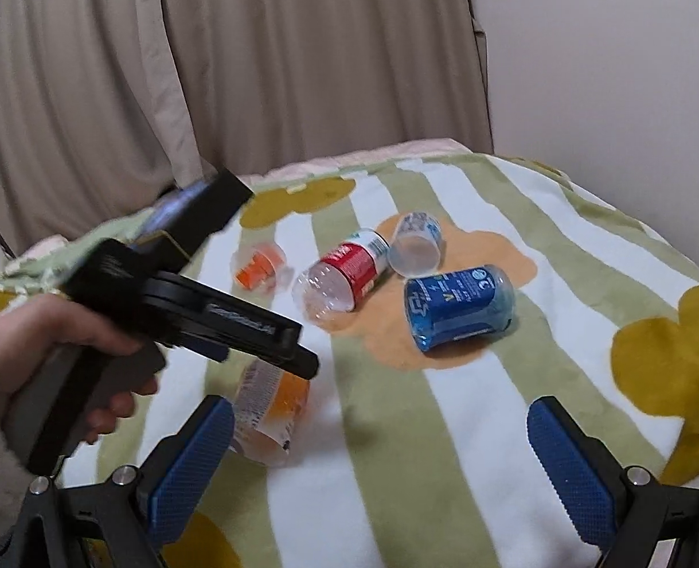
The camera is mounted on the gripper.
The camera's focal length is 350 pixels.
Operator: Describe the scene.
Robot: Several plastic containers, some with colourful labels, lie on a bed with a striped, floral cover. A hand on the left holds a black device, and the two jaws of a gripper show at the bottom. Behind the bed are drawn curtains and a plain wall.
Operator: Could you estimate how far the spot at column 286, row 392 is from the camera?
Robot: 9.5 inches
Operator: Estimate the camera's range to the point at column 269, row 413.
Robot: 8.8 inches
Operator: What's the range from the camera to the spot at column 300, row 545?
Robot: 7.5 inches
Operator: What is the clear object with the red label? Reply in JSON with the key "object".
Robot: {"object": "plastic bottle"}
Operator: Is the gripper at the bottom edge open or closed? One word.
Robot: Open
